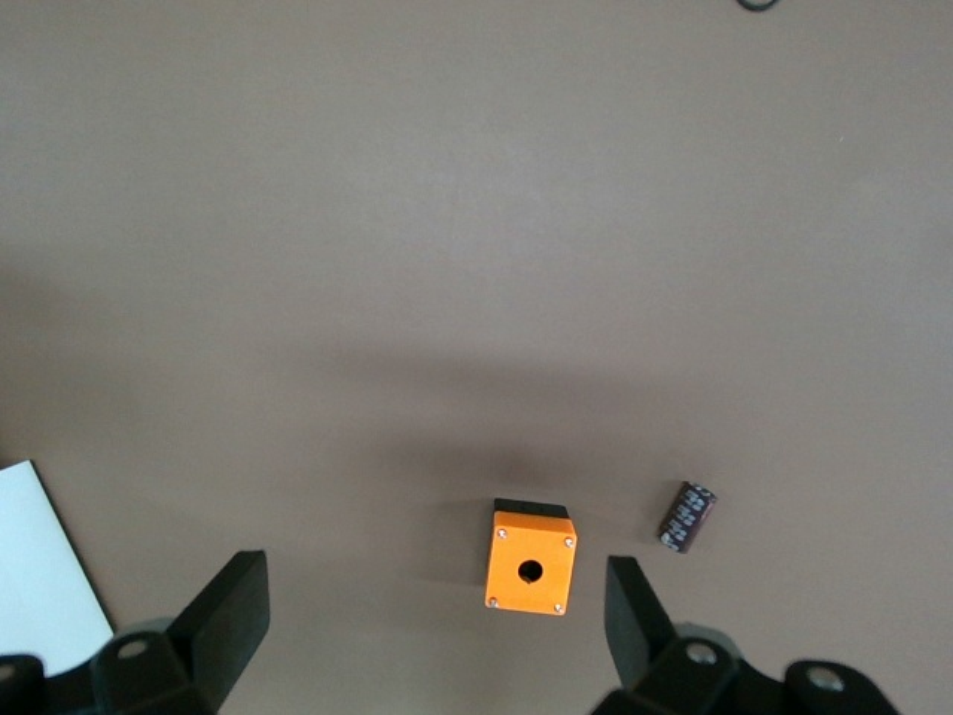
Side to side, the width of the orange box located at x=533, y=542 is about 73 mm.
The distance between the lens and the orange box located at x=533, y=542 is 505 mm.
